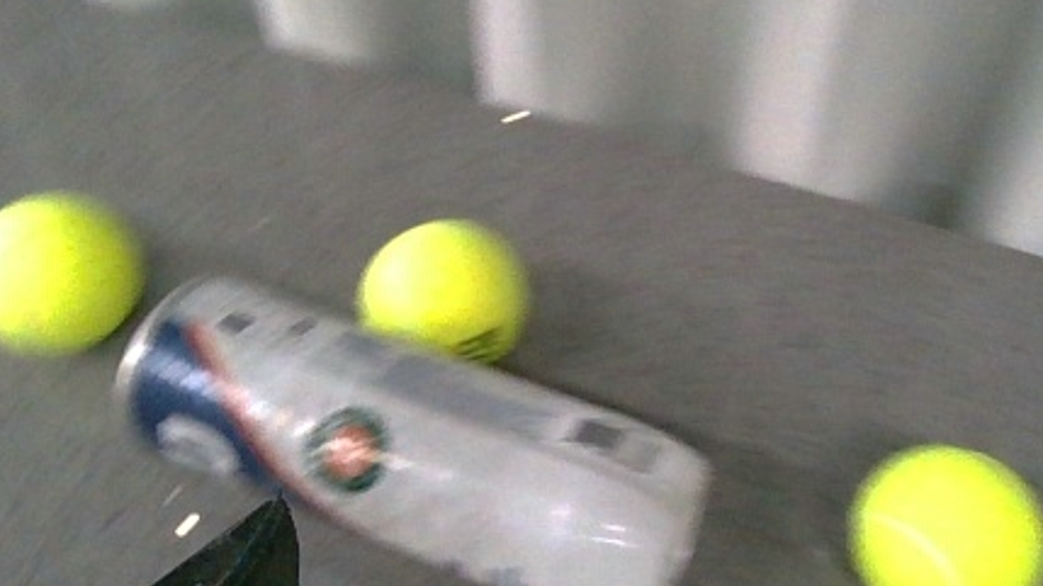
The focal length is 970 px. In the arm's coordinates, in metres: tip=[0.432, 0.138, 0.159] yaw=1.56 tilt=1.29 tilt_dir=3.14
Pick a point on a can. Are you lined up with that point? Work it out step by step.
Can: pixel (521, 487)
Going straight down, the gripper lands: below the picture
Offset right in the picture: about -0.037 m
Offset up in the picture: about 0.130 m
Picture right, in the arm's axes = (cos(yaw), sin(yaw)) = (cos(1.56), sin(1.56)) = (0.011, 1.000)
Picture up, in the arm's axes = (-sin(yaw), cos(yaw)) = (-1.000, 0.011)
Move = offset right * picture right + offset up * picture up = -0.037 * (0.011, 1.000) + 0.130 * (-1.000, 0.011) = (-0.130, -0.036) m
Target = tip + move = (0.432, 0.138) + (-0.130, -0.036) = (0.302, 0.102) m
Length of the move = sqrt((-0.130)^2 + (-0.036)^2) = 0.135 m
Lined up (within 0.02 m)? 0.135 >= 0.02, so no
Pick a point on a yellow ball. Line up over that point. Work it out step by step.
Yellow ball: pixel (949, 531)
Going straight down, the gripper lands: below the picture
Offset right in the picture: about 0.110 m
Offset up in the picture: about 0.125 m
Picture right, in the arm's axes = (cos(yaw), sin(yaw)) = (cos(1.56), sin(1.56)) = (0.011, 1.000)
Picture up, in the arm's axes = (-sin(yaw), cos(yaw)) = (-1.000, 0.011)
Move = offset right * picture right + offset up * picture up = 0.110 * (0.011, 1.000) + 0.125 * (-1.000, 0.011) = (-0.124, 0.111) m
Target = tip + move = (0.432, 0.138) + (-0.124, 0.111) = (0.308, 0.249) m
Length of the move = sqrt((-0.124)^2 + 0.111^2) = 0.166 m
Lined up before the move (within 0.02 m)? 0.166 >= 0.02, so no
